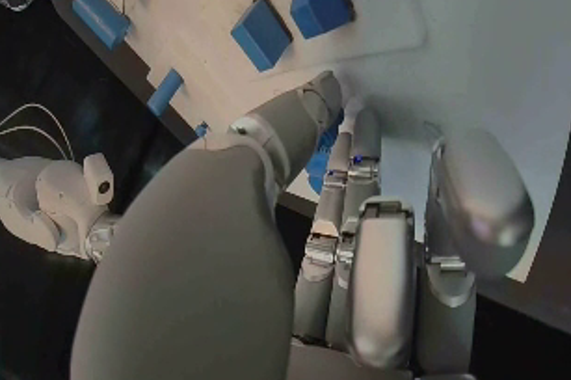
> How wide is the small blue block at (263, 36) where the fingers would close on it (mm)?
Looks like 21 mm.
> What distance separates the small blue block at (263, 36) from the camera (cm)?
About 10.2 cm from the camera.
